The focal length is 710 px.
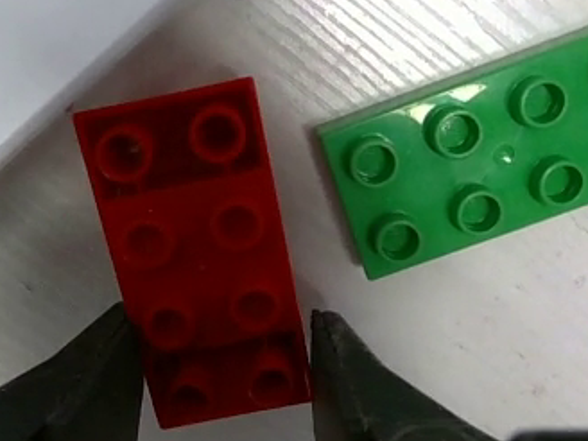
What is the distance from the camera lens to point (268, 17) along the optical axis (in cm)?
13.3

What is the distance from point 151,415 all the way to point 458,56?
10.0 cm

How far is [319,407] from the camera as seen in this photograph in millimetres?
133

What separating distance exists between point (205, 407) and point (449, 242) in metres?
0.058

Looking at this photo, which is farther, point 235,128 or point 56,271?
point 56,271

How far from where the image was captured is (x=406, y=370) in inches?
6.20

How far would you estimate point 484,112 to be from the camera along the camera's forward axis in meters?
0.132

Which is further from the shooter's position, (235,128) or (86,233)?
(86,233)

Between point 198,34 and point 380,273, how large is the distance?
58mm

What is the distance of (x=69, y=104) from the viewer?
13.3cm

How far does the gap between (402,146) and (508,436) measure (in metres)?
0.078

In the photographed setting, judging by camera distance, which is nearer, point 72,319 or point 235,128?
point 235,128

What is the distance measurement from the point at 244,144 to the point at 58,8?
4.3 cm

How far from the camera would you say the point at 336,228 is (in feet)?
0.481

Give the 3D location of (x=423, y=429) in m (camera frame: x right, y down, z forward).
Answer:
(0.015, 0.024, 0.082)

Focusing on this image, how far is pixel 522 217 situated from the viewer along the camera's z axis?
0.458 ft

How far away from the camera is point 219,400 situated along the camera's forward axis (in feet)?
0.450

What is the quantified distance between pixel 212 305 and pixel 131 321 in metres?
0.016

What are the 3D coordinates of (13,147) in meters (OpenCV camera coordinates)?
(-0.055, -0.014, 0.134)

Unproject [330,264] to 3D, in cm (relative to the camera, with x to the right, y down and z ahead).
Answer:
(0.8, 0.9, 14.9)

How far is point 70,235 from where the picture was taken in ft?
0.467
